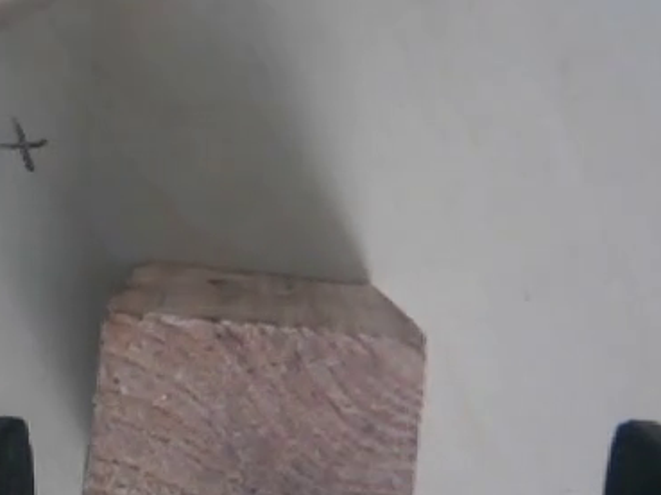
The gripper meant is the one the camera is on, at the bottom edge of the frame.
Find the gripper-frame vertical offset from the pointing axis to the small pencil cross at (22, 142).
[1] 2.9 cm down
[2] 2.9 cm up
[2]
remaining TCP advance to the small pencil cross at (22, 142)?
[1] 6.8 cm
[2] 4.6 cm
[1]
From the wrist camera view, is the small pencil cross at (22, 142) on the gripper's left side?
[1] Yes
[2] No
[1]
